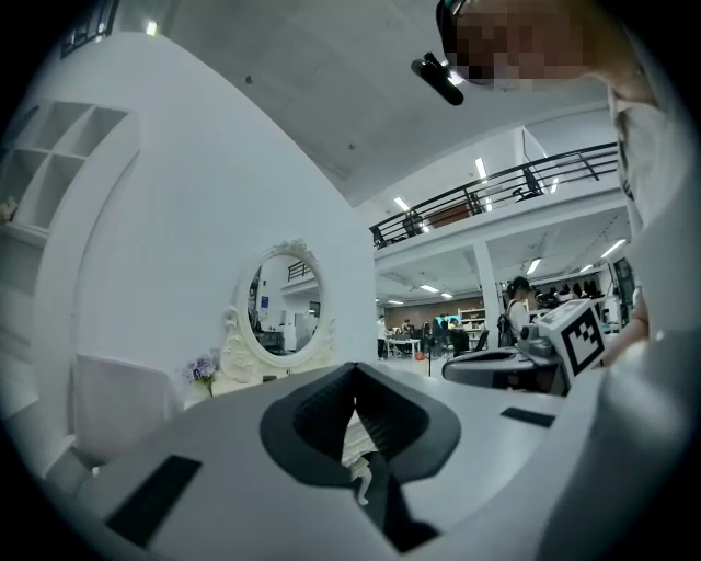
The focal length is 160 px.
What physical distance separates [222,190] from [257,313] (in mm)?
649

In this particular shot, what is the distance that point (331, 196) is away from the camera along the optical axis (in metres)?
1.224

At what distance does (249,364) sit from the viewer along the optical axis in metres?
0.600

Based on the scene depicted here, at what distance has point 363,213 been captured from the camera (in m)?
5.317

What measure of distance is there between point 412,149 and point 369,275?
156.01 inches

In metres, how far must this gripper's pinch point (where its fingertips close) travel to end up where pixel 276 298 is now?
0.791

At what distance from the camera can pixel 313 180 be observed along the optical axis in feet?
3.660

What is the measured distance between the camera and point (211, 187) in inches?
23.78

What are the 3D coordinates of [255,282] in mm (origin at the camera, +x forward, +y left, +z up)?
(723, 456, -4)

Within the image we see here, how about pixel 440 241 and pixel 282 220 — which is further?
pixel 440 241

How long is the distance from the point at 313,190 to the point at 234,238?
687 millimetres

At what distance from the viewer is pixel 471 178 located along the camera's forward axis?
3746 mm

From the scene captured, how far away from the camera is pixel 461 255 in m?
2.737

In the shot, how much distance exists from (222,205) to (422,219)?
328.1 cm

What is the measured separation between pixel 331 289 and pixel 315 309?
0.157 m

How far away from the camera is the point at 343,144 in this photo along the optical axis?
11.217 feet

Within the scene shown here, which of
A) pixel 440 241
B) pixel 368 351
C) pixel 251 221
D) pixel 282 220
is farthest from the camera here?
pixel 440 241

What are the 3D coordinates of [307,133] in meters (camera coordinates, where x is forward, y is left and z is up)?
(3.154, 1.081, 3.607)

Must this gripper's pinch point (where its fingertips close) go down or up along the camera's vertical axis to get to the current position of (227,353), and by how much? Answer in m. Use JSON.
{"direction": "down", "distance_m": 0.239}

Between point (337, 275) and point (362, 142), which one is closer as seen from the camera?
point (337, 275)

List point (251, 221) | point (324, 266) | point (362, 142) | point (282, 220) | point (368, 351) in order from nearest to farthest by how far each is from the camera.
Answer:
point (251, 221), point (282, 220), point (324, 266), point (368, 351), point (362, 142)

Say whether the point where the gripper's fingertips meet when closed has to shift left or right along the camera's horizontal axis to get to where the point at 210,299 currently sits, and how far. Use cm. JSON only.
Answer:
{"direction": "left", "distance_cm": 58.8}

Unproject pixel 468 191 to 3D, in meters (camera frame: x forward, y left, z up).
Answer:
(2.561, -2.236, 1.733)

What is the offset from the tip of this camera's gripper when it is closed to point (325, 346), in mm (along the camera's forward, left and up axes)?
(797, 157, -324)

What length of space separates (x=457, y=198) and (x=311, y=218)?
2.966 meters

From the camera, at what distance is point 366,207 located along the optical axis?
16.781ft
